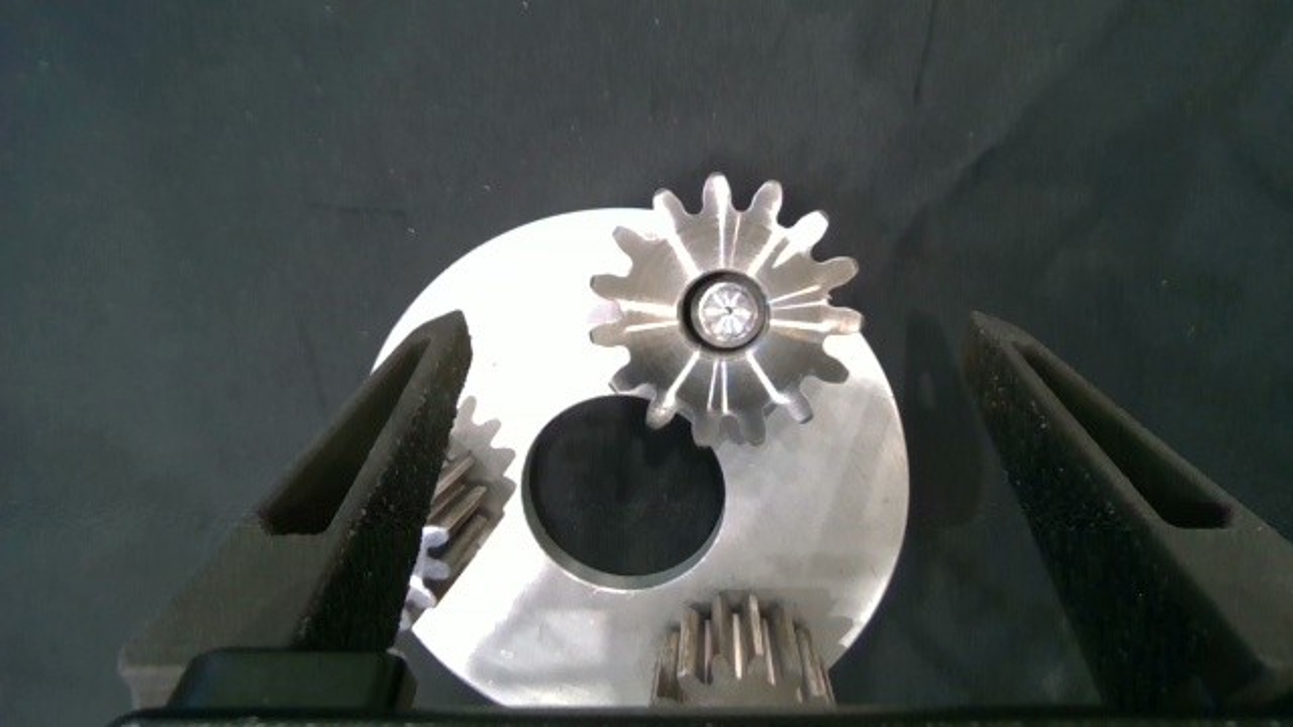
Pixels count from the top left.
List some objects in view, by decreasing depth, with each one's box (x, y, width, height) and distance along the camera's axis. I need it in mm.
- round metal plate: [378, 210, 529, 497], 155 mm
- silver metal gear: [400, 398, 115, 232], 154 mm
- silver metal gear: [653, 594, 181, 113], 147 mm
- silver metal gear: [590, 174, 273, 272], 115 mm

